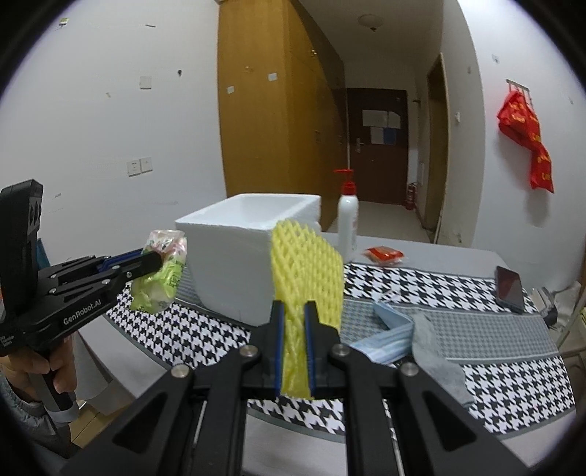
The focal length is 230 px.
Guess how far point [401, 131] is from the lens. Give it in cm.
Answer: 303.6
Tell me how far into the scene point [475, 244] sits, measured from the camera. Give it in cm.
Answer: 109.1
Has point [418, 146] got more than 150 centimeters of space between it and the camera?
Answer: Yes
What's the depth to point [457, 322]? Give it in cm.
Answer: 28.2
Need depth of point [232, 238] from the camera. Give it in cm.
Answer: 26.4
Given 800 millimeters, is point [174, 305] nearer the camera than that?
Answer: Yes
